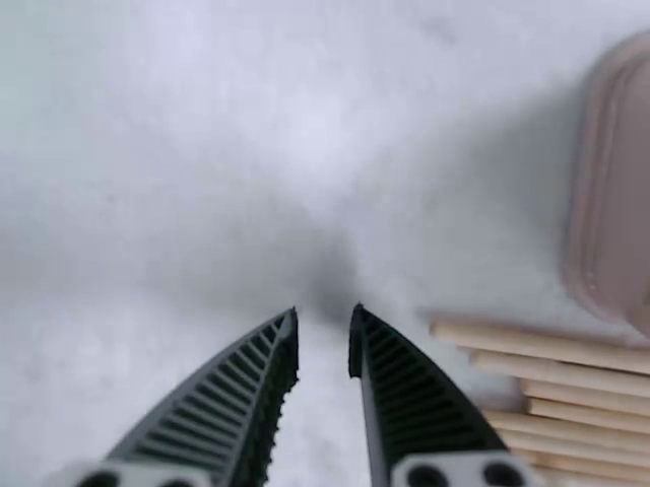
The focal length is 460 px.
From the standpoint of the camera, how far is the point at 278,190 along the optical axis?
0.411 feet

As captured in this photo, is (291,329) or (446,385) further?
(291,329)

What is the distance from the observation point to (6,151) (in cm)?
12.5

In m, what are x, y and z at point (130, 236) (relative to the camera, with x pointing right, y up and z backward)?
(-0.055, 0.002, -0.130)

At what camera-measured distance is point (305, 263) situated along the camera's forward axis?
0.130 m

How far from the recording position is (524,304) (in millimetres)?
130

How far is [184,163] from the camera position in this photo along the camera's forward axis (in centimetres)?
12.4

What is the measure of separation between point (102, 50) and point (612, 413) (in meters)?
0.171

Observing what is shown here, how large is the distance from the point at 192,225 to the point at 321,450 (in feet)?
0.263

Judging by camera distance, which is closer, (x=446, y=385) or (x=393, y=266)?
(x=446, y=385)

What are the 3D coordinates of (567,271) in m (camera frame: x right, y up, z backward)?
(0.067, -0.007, -0.127)

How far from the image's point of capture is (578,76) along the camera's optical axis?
0.380 ft

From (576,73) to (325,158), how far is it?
66 millimetres

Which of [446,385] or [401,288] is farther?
[401,288]

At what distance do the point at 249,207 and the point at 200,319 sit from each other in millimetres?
37

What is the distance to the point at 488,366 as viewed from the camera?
0.129 m

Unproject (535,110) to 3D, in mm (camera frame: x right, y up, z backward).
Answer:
(54, 35, -118)

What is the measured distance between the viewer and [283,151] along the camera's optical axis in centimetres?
12.3

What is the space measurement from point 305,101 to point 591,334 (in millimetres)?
103

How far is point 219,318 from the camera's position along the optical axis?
0.135 m

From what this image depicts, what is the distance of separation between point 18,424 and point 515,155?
17.0cm
